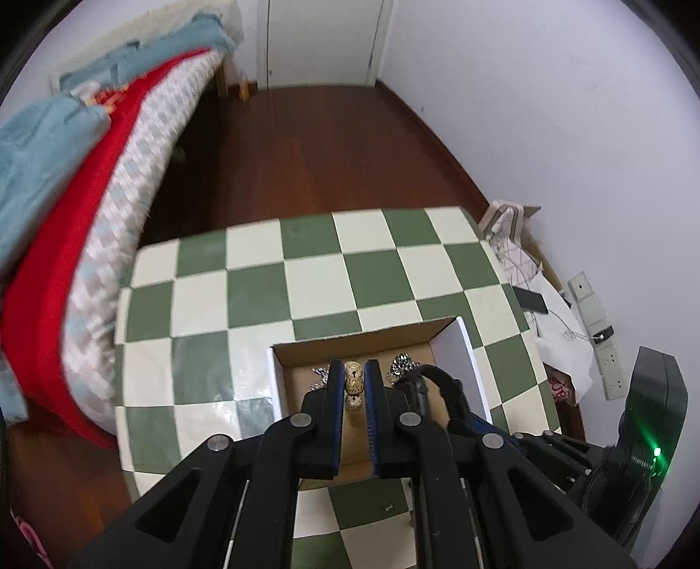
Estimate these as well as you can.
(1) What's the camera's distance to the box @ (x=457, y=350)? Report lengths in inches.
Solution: 9.8 inches
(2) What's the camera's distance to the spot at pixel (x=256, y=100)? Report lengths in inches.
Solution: 55.4 inches
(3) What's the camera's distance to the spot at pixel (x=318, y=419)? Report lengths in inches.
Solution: 3.2 inches
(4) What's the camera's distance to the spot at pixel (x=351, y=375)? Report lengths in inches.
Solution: 5.0 inches
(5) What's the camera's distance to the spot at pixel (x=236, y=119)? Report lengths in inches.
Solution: 49.3 inches
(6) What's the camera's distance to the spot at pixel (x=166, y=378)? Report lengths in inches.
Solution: 9.5 inches
